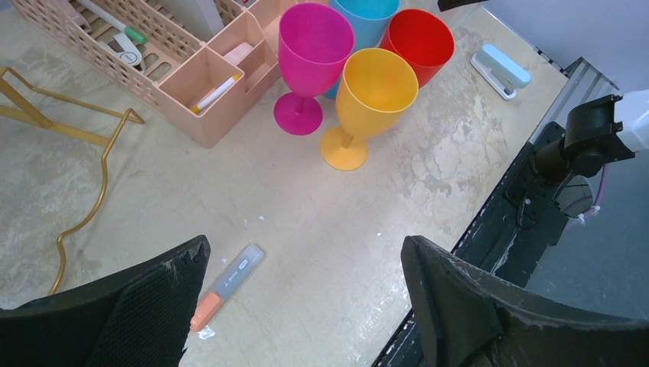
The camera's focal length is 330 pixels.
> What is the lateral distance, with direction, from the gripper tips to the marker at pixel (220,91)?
13.2cm left
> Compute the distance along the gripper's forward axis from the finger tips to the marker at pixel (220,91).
Around 29.1cm
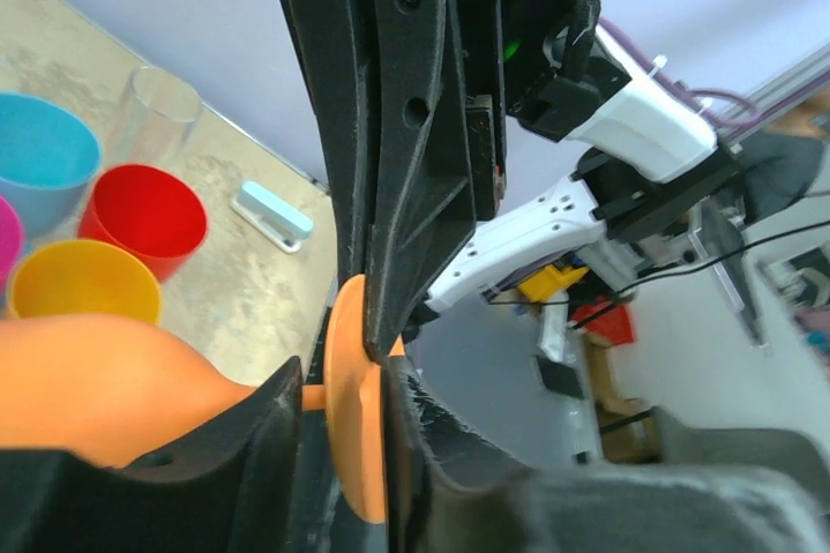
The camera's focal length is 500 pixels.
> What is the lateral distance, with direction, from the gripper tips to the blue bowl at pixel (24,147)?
25.0cm left
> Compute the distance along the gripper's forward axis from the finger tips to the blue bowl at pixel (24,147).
Around 23.5cm
